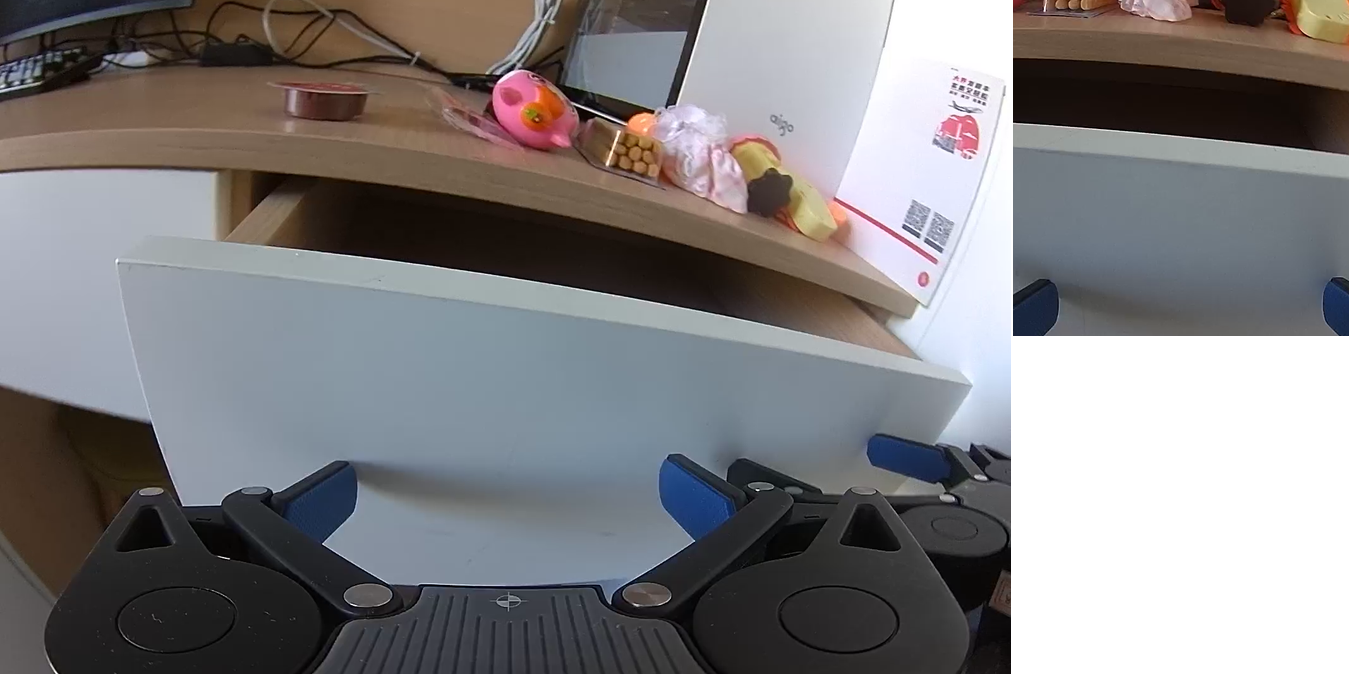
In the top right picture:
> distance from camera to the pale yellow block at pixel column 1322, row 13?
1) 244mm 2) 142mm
1)
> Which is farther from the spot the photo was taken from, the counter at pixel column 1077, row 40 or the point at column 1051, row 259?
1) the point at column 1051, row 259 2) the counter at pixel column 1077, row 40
2)
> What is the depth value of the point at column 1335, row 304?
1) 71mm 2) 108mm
2)
